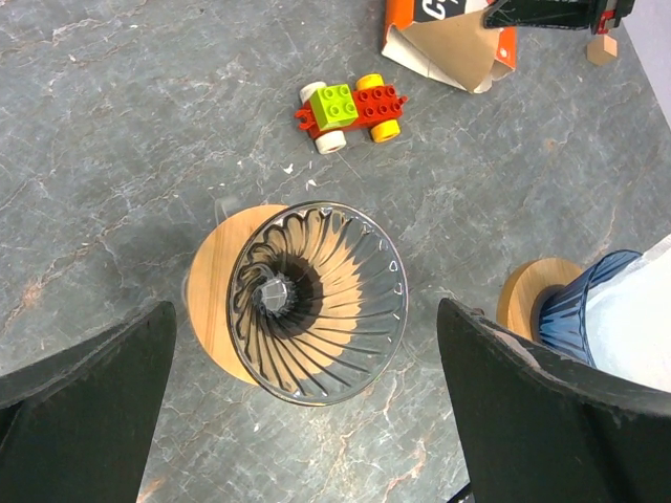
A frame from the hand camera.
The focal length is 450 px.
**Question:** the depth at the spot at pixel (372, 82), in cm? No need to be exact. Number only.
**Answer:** 44

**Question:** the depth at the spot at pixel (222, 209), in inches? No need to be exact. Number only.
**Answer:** 15

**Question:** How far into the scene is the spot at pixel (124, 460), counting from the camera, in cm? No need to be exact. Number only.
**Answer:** 10

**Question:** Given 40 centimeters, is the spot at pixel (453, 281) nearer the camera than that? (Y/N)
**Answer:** N

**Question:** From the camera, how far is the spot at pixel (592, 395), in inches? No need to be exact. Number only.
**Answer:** 3

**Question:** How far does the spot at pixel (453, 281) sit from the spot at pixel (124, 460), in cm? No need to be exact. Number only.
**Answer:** 41

